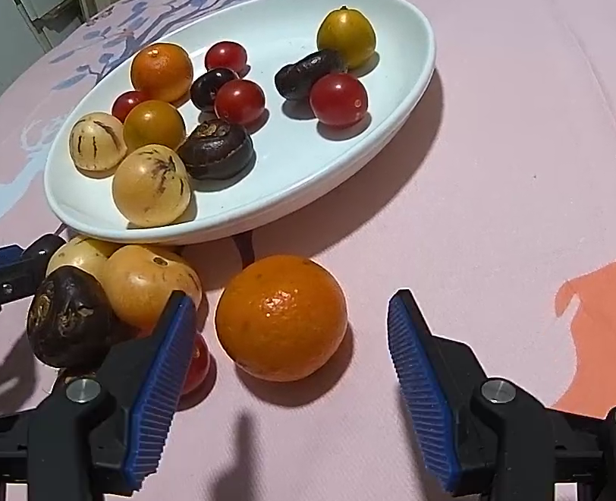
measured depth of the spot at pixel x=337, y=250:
0.204 meters
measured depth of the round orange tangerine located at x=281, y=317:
0.145 meters
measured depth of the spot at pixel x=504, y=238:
0.179 meters
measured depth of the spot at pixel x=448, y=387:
0.085 meters
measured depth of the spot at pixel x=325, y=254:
0.205 meters
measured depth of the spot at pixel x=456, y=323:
0.164 meters
